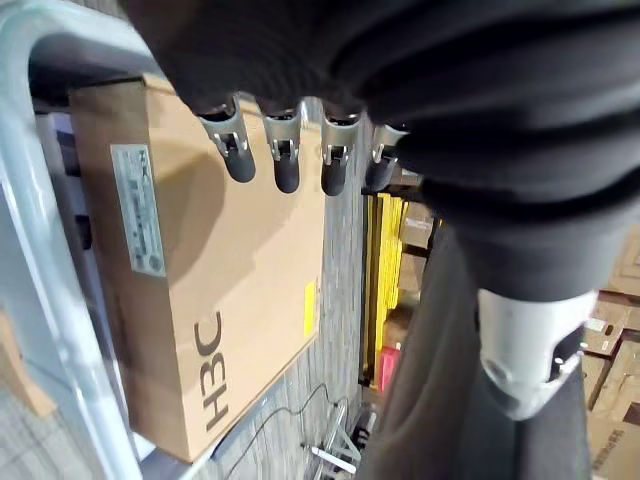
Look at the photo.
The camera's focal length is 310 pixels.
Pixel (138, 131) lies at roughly 9.8 inches from the camera.
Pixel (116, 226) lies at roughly 11.2 inches from the camera.
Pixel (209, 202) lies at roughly 12.3 inches from the camera.
